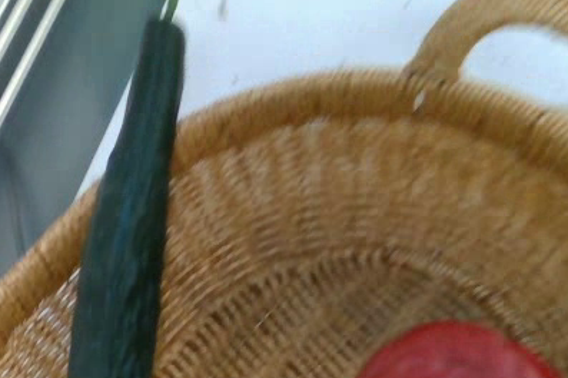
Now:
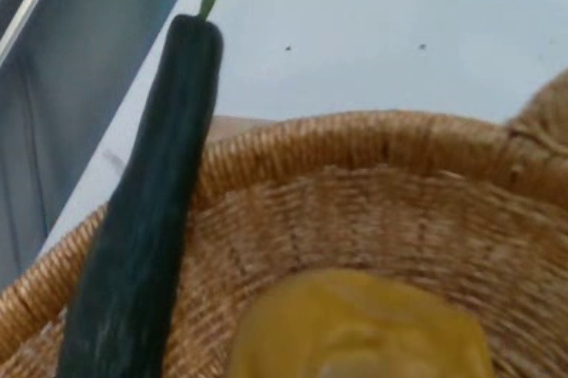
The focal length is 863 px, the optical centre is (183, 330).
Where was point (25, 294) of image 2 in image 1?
[44, 251]
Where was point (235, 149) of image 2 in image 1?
[201, 119]
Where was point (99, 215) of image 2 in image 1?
[99, 182]
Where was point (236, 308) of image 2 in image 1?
[214, 268]
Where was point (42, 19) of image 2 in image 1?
[18, 117]
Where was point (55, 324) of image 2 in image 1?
[68, 284]
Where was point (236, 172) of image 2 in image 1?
[204, 140]
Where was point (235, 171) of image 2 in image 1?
[203, 138]
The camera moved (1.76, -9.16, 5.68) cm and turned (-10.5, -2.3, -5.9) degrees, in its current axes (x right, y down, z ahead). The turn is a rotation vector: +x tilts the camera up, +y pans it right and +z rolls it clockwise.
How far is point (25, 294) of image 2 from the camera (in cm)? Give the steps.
In image 1: (44, 251)
Lens distortion: small
With the camera's turn undone = (44, 251) rotated by (10.5, 2.3, 5.9) degrees = (92, 75)
Shift in y = 75 - 294 = -219 px
Pixels from centre = 75 - 330 = -255 px
Depth = (focal length × move down - pixels from centre × move ahead) / shift = (863 × (-9.16) - (-255) × 5.68) / (-219) = (-7905.08 - (-1448.4)) / (-219) = -6456.68 / (-219) = 29.5 cm
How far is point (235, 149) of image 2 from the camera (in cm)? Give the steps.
In image 1: (201, 119)
Lens distortion: small
With the camera's turn undone = (201, 119) rotated by (10.5, 2.3, 5.9) degrees = (270, -54)
Shift in y = -54 - 149 = -203 px
Pixels from centre = -54 - 330 = -384 px
Depth = (focal length × move down - pixels from centre × move ahead) / shift = (863 × (-9.16) - (-384) × 5.68) / (-203) = (-7905.08 - (-2181.12)) / (-203) = -5723.96 / (-203) = 28.2 cm
